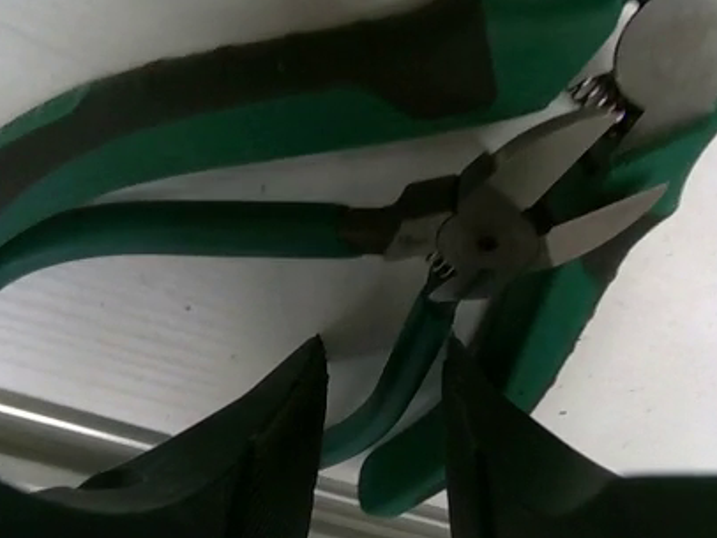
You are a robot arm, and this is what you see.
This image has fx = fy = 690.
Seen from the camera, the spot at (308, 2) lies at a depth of 9.8 centimetres.
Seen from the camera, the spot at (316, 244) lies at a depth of 12.0 centimetres.
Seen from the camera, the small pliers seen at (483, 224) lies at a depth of 10.2 centimetres.
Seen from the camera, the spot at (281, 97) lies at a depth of 9.3 centimetres.
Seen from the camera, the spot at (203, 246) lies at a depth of 12.3 centimetres.
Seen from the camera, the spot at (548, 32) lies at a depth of 8.3 centimetres.
